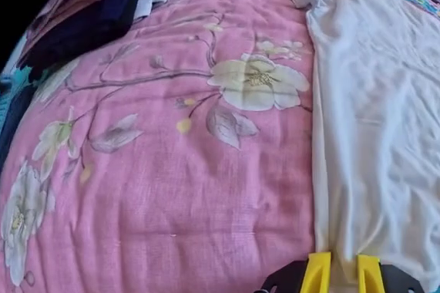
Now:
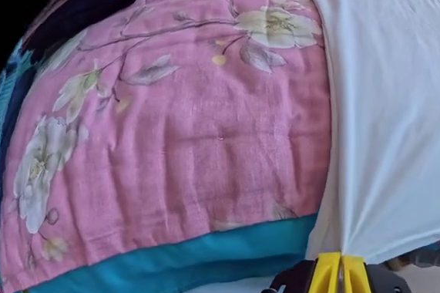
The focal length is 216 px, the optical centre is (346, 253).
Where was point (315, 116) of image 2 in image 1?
[288, 205]
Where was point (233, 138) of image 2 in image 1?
[185, 237]
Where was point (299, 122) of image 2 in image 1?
[267, 213]
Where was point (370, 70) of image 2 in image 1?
[363, 137]
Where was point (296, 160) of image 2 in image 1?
[258, 264]
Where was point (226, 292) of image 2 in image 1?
out of view
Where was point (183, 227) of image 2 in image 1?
out of view
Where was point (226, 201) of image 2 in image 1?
out of view
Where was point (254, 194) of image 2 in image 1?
out of view
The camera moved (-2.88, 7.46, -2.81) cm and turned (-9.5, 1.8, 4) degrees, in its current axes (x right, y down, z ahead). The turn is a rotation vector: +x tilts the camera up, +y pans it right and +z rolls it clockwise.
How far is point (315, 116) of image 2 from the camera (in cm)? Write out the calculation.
In image 1: (288, 205)
Lens distortion: too large to triangulate
Estimated depth ≈ 19.4 cm
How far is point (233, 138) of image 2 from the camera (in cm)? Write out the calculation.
In image 1: (185, 237)
Lens distortion: too large to triangulate
Estimated depth ≈ 16.1 cm
